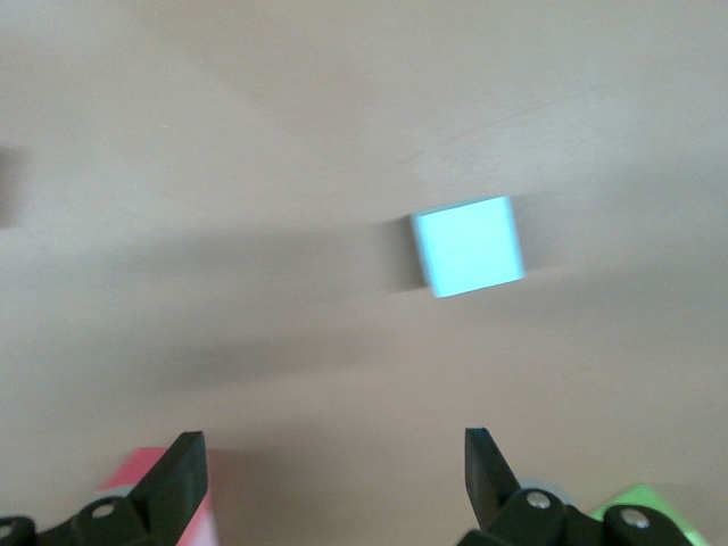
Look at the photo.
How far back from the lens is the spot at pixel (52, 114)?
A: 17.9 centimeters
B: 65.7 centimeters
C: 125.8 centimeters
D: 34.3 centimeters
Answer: D: 34.3 centimeters
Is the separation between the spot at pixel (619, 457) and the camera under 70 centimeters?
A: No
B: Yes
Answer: B: Yes
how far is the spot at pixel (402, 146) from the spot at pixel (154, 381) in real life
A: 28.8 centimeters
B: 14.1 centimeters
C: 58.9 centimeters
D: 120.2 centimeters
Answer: A: 28.8 centimeters
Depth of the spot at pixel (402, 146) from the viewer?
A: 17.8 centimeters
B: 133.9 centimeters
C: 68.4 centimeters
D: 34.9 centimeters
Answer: D: 34.9 centimeters
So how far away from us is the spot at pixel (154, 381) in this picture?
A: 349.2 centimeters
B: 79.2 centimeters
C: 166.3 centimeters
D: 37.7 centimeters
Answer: D: 37.7 centimeters
